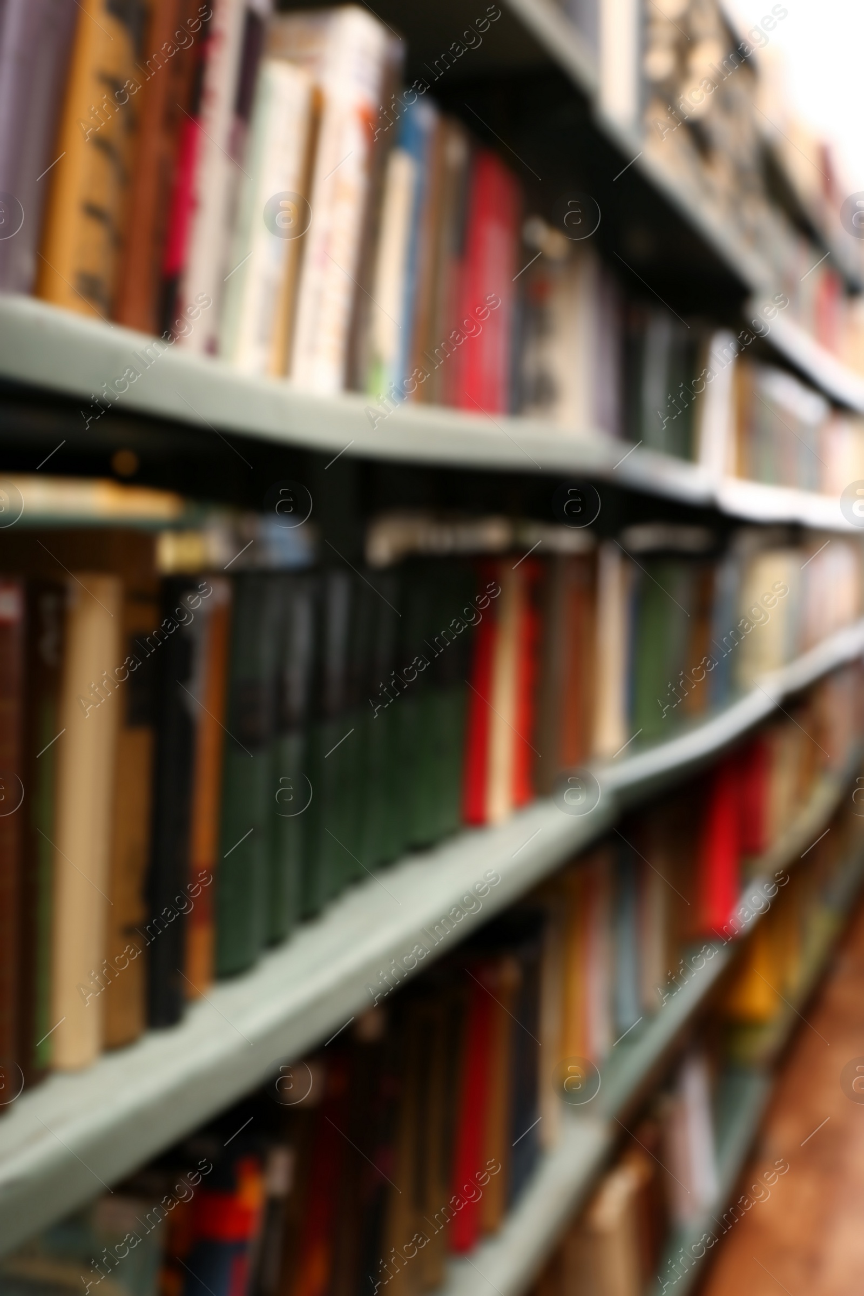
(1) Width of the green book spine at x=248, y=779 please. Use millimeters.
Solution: 26 mm.
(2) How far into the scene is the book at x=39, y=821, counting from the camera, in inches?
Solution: 27.1 in.
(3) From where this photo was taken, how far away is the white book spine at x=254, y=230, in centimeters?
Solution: 79.8 cm.
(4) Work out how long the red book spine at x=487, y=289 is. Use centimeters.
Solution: 18.9 cm.
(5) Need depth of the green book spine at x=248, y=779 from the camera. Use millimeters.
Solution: 806 mm.
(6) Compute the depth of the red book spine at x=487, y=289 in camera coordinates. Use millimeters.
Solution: 1078 mm.
